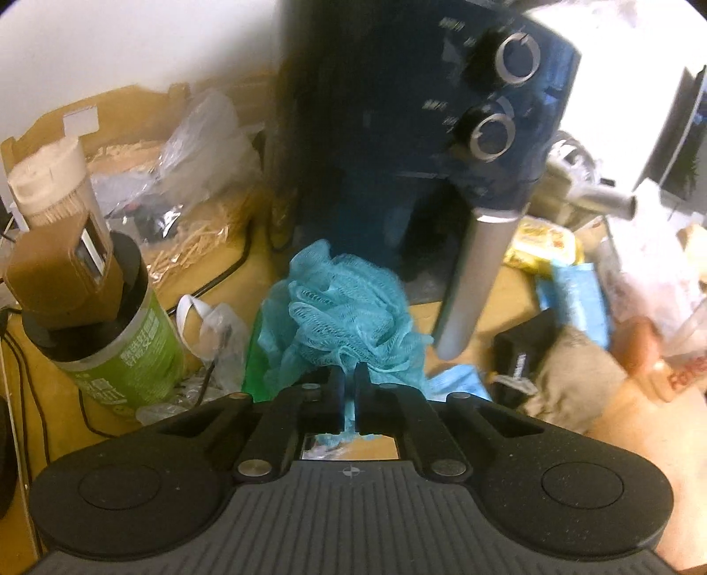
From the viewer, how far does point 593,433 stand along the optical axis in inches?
9.35

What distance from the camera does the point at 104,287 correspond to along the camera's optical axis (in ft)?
0.420

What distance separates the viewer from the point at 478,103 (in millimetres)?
158

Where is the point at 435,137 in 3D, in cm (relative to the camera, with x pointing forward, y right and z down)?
(17.3, 4.9, -9.1)

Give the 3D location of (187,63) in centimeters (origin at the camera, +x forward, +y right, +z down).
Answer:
(36.3, -24.9, -34.8)

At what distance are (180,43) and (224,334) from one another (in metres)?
0.443

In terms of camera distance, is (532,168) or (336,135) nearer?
(336,135)

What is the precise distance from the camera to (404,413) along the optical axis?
0.079 meters

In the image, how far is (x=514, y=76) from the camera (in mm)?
138

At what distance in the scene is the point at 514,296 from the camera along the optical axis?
0.343 meters

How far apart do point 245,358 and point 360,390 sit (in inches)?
5.82

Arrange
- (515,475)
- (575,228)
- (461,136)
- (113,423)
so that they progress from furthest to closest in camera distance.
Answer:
1. (575,228)
2. (113,423)
3. (461,136)
4. (515,475)

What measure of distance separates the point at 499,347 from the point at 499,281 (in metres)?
0.109

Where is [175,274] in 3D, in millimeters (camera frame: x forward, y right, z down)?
(284, -169, -17)

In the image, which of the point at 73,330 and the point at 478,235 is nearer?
the point at 73,330

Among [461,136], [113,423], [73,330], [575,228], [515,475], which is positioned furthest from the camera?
[575,228]

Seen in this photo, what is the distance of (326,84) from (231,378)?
20.0cm

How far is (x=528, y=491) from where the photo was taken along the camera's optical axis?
0.043 m

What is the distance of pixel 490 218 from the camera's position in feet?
0.582

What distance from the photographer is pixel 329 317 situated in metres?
0.162

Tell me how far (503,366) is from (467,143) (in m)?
0.188

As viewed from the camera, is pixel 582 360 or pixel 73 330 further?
pixel 582 360

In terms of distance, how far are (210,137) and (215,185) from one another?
6.0 centimetres
